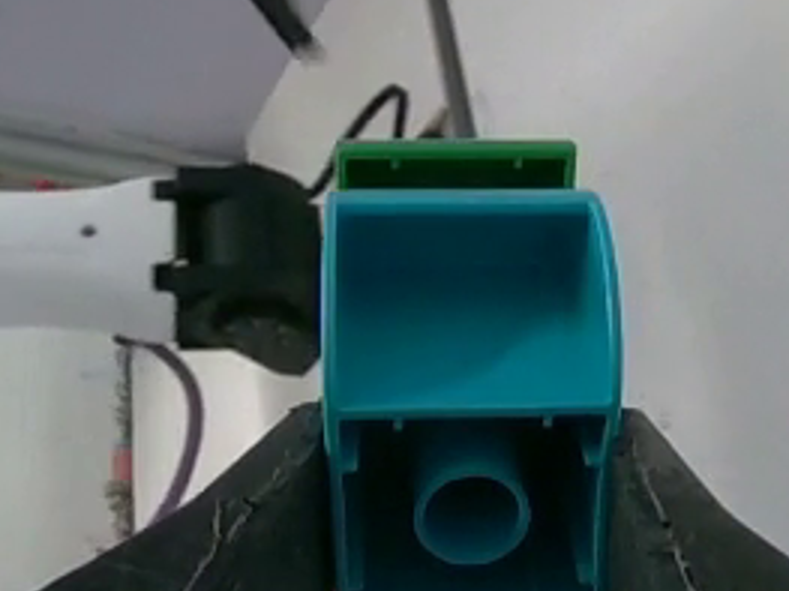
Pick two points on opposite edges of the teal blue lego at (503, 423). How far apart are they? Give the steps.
True size ≈ 3.3 cm
Opposite edges: (325, 428), (616, 420)
Apparent size = √((616 − 325)² + (428 − 420)²) = 291 px
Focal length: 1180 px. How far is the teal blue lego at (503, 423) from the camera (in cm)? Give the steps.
Depth = focal length × true size ÷ apparent size = 1180 × 3.3 ÷ 291 = 13.4 cm
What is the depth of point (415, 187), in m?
0.158
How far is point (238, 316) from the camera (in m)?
0.538
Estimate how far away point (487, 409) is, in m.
0.132
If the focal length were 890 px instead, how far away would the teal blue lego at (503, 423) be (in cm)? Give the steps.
Depth = focal length × true size ÷ apparent size = 890 × 3.3 ÷ 291 = 10.1 cm
